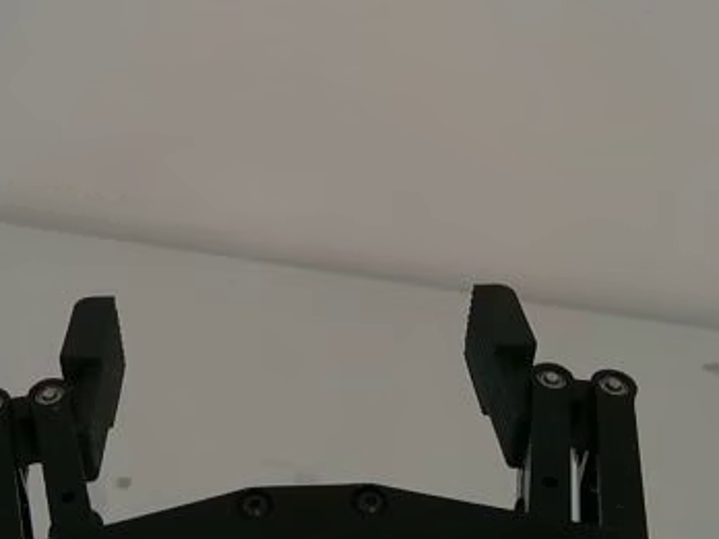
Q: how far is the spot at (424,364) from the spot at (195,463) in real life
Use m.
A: 0.139
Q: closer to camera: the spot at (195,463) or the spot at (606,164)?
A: spot at (195,463)
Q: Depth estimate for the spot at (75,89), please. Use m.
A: 0.489
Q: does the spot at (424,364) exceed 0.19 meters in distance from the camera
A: Yep
